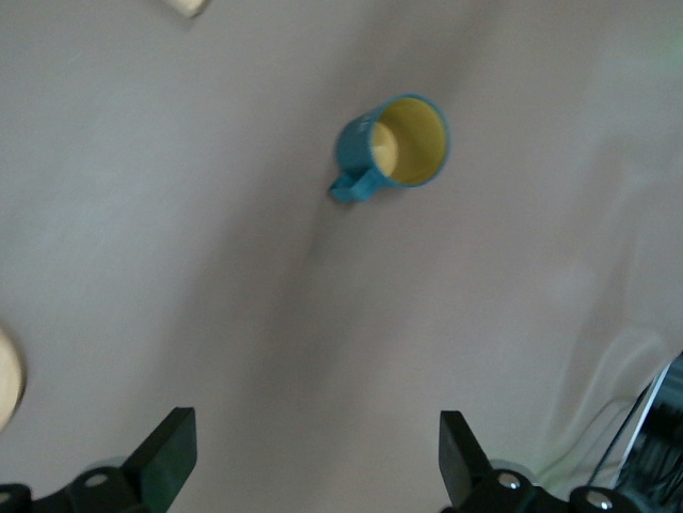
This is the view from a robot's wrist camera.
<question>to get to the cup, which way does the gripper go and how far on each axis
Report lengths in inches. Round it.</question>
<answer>3 in right, then 6 in up, then 12 in forward</answer>
